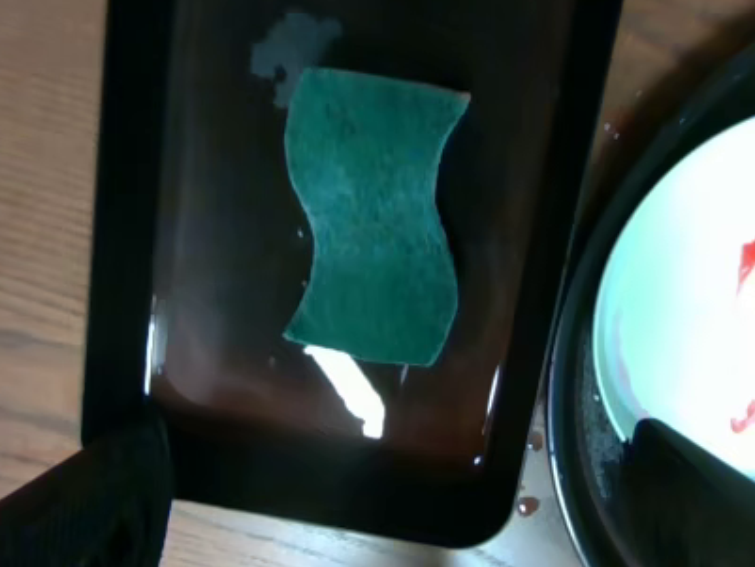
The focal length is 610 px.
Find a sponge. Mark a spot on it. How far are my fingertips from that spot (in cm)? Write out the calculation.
Where the fingertips would meet: at (391, 449), depth: about 9.5 cm
Sponge: at (369, 125), depth: about 23.5 cm
Forward = object depth - fingertip depth = 23.5 - 9.5 = 14.0 cm
Right of the fingertips: about -1.0 cm
Down from the fingertips: about -7.5 cm
Distance = sqrt(forward^2 + right^2 + down^2) = sqrt(14.0^2 + (-1.0)^2 + (-7.5)^2) = 15.9 cm
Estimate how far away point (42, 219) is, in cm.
28.6
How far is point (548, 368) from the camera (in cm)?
26.4
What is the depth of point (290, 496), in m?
0.270
